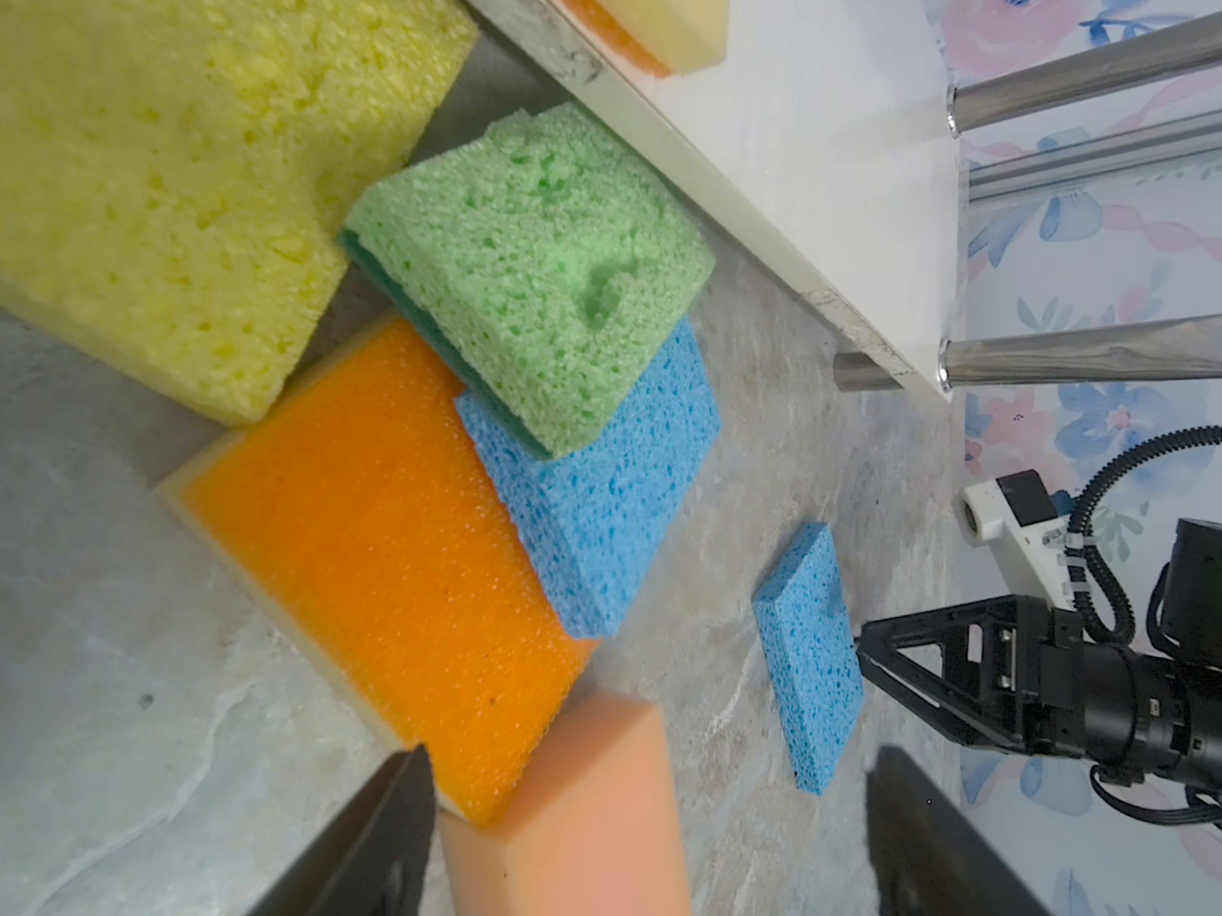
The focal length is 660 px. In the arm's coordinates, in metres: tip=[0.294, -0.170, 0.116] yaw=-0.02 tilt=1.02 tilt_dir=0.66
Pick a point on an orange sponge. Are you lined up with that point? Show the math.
Orange sponge: at (376, 535)
Spot straight below the gripper: (327, 674)
Offset right in the picture ~ 0.006 m
Offset up in the picture ~ 0.028 m
Picture right, in the arm's axes = (cos(yaw), sin(yaw)) = (cos(-0.02), sin(-0.02)) = (1.000, -0.020)
Picture up, in the arm's axes = (-sin(yaw), cos(yaw)) = (0.020, 1.000)
Move = offset right * picture right + offset up * picture up = 0.006 * (1.000, -0.020) + 0.028 * (0.020, 1.000) = (0.007, 0.028) m
Goal = tip + move = (0.294, -0.170) + (0.007, 0.028) = (0.301, -0.142) m
Distance to move = sqrt(0.007**2 + 0.028**2) = 0.029 m
Lined up (within 0.02 m)? 0.029 >= 0.02, so no
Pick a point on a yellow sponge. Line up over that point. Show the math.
Yellow sponge: at (130, 107)
Spot straight below the gripper: (327, 674)
Offset right in the picture ~ -0.044 m
Offset up in the picture ~ 0.106 m
Picture right, in the arm's axes = (cos(yaw), sin(yaw)) = (cos(-0.02), sin(-0.02)) = (1.000, -0.020)
Picture up, in the arm's axes = (-sin(yaw), cos(yaw)) = (0.020, 1.000)
Move = offset right * picture right + offset up * picture up = -0.044 * (1.000, -0.020) + 0.106 * (0.020, 1.000) = (-0.042, 0.107) m
Goal = tip + move = (0.294, -0.170) + (-0.042, 0.107) = (0.252, -0.063) m
Distance to move = sqrt((-0.042)**2 + 0.107**2) = 0.115 m
Already lined up (within 0.02 m)? 0.115 >= 0.02, so no
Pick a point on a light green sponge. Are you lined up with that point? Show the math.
Light green sponge: at (537, 261)
Spot straight below the gripper: (327, 674)
Offset right in the picture ~ 0.033 m
Offset up in the picture ~ 0.092 m
Picture right, in the arm's axes = (cos(yaw), sin(yaw)) = (cos(-0.02), sin(-0.02)) = (1.000, -0.020)
Picture up, in the arm's axes = (-sin(yaw), cos(yaw)) = (0.020, 1.000)
Move = offset right * picture right + offset up * picture up = 0.033 * (1.000, -0.020) + 0.092 * (0.020, 1.000) = (0.035, 0.091) m
Goal = tip + move = (0.294, -0.170) + (0.035, 0.091) = (0.329, -0.079) m
Distance to move = sqrt(0.035**2 + 0.091**2) = 0.097 m
Lined up (within 0.02 m)? 0.097 >= 0.02, so no
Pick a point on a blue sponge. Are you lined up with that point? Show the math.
Blue sponge: at (598, 494)
Spot straight below the gripper: (327, 674)
Offset right in the picture ~ 0.066 m
Offset up in the picture ~ 0.036 m
Picture right, in the arm's axes = (cos(yaw), sin(yaw)) = (cos(-0.02), sin(-0.02)) = (1.000, -0.020)
Picture up, in the arm's axes = (-sin(yaw), cos(yaw)) = (0.020, 1.000)
Move = offset right * picture right + offset up * picture up = 0.066 * (1.000, -0.020) + 0.036 * (0.020, 1.000) = (0.067, 0.035) m
Goal = tip + move = (0.294, -0.170) + (0.067, 0.035) = (0.361, -0.135) m
Distance to move = sqrt(0.067**2 + 0.035**2) = 0.076 m
Lined up (within 0.02 m)? 0.076 >= 0.02, so no
